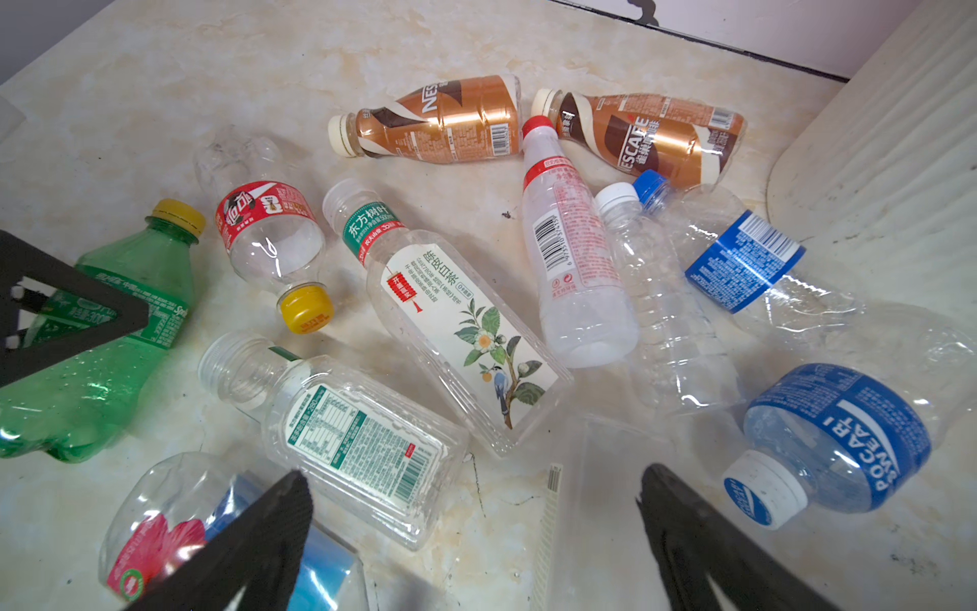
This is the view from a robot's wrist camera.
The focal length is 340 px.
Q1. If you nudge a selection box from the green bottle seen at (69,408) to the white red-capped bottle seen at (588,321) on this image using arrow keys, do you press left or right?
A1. right

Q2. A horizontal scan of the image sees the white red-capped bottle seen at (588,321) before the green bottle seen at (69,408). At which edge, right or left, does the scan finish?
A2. left

